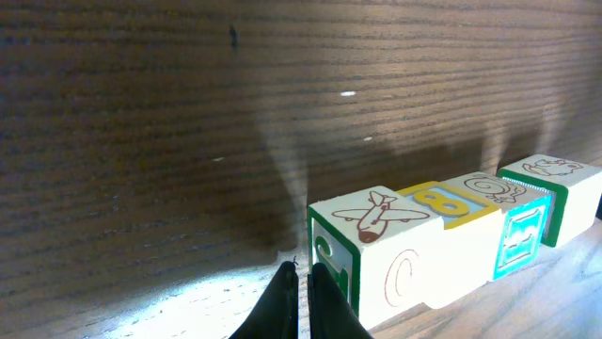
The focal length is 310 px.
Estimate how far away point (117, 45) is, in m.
0.066
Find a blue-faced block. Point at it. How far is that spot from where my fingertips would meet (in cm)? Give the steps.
Where the fingertips would meet: pixel (300, 278), depth ≈ 9.5 cm
Blue-faced block: pixel (523, 201), depth ≈ 10.8 cm
Ahead = object depth - fingertip depth = 10.8 - 9.5 = 1.3 cm
Right of the fingertips ≈ 7.9 cm
Down from the fingertips ≈ -2.2 cm
Straight-line distance = √(ahead² + right² + down²) = √(1.3² + 7.9² + (-2.2)²) = 8.3 cm
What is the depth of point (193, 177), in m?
0.082
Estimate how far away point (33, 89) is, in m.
0.062
